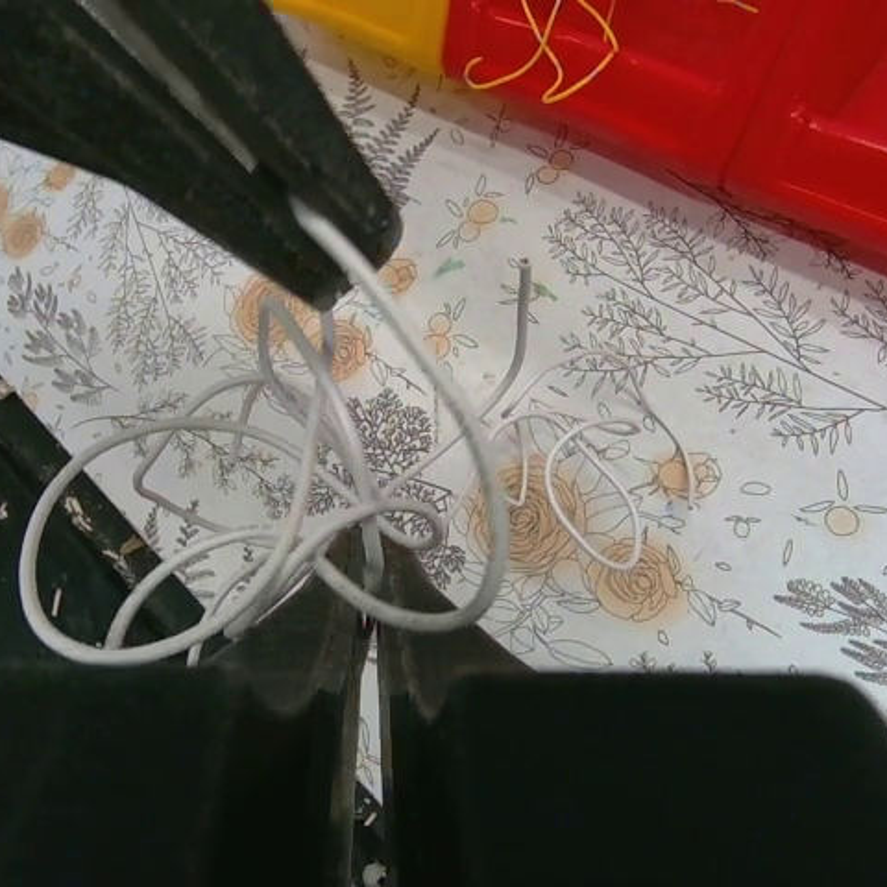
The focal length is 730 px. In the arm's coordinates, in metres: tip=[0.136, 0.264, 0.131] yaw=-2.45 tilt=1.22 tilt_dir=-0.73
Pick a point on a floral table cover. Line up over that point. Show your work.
Floral table cover: pixel (810, 377)
Where the gripper would land: (498, 606)
Offset right in the picture ≈ 0.107 m
Offset up in the picture ≈ 0.070 m
Picture right, in the arm's axes = (cos(yaw), sin(yaw)) = (cos(-2.45), sin(-2.45)) = (-0.770, -0.638)
Picture up, in the arm's axes = (-sin(yaw), cos(yaw)) = (0.638, -0.770)
Move = offset right · picture right + offset up · picture up = 0.107 · (-0.770, -0.638) + 0.070 · (0.638, -0.770) = (-0.038, -0.122) m
Target = tip + move = (0.136, 0.264) + (-0.038, -0.122) = (0.098, 0.142) m
Distance to move = √((-0.038)² + (-0.122)²) = 0.128 m
Lined up before the move (within 0.02 m)? 0.128 ≥ 0.02, so no
